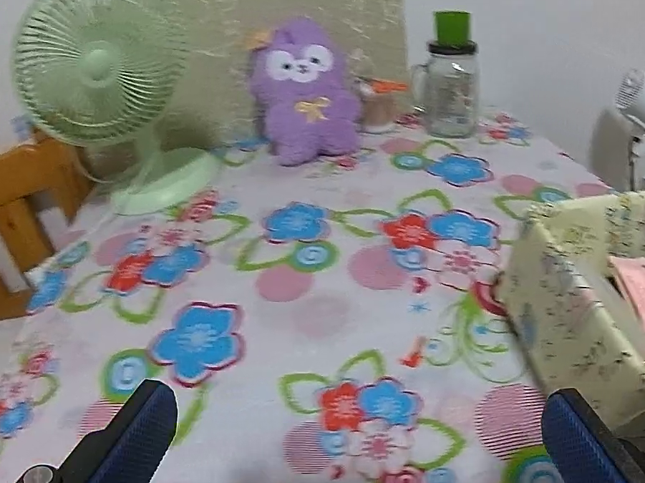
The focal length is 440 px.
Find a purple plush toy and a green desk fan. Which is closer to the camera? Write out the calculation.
Purple plush toy: at (298, 74), depth ~ 56.6 cm
Green desk fan: at (99, 44), depth ~ 36.5 cm
Comparison: 36.5 < 56.6
Closer to the camera: green desk fan
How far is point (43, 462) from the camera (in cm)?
24.7
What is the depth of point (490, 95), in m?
0.758
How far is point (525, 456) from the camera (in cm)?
24.1
